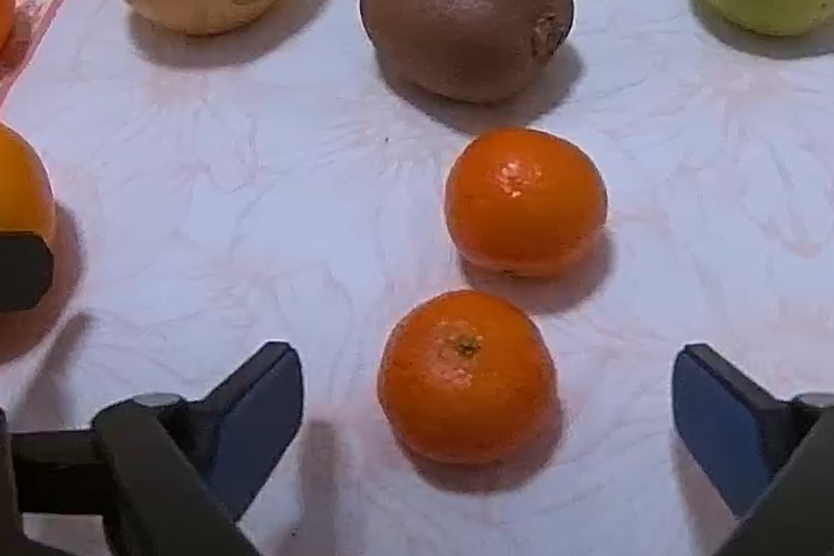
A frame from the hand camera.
The width across the orange fruit at (467, 379) works out to 3.4 cm.
The orange fruit at (467, 379) is at a depth of 15.2 cm.
The vector from the brown kiwi at (461, 16) to the orange fruit at (467, 379) has a length of 10.5 cm.
